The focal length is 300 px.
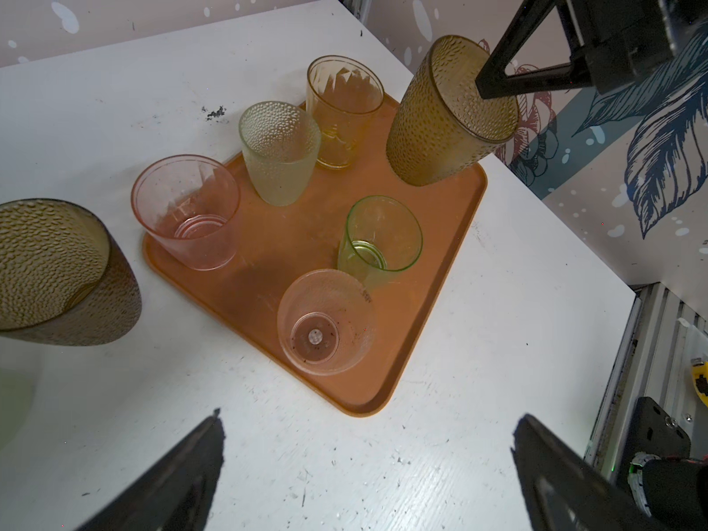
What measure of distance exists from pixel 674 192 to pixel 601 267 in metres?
0.130

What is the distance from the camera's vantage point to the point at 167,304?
0.278 metres

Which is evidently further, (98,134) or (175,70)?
(175,70)

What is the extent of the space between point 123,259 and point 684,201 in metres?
0.651

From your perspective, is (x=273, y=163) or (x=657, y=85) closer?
(x=273, y=163)

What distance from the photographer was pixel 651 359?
400 mm

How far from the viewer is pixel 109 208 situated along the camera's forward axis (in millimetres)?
297

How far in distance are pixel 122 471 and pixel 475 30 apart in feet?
2.160

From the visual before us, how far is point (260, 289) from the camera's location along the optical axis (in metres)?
0.299

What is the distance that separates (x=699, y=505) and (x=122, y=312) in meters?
0.514

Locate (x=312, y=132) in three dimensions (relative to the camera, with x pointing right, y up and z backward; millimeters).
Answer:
(-41, 124, -298)

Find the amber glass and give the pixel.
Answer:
(342, 109)

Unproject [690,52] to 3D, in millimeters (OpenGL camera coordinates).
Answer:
(385, 228, -315)

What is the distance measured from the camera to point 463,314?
351mm

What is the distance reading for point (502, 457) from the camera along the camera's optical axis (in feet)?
0.980

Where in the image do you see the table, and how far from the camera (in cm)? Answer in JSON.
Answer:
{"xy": [474, 414], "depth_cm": 30.8}

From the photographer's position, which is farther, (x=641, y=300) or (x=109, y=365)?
(x=641, y=300)

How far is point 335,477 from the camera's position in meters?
0.257

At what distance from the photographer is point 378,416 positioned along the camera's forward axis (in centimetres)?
28.5
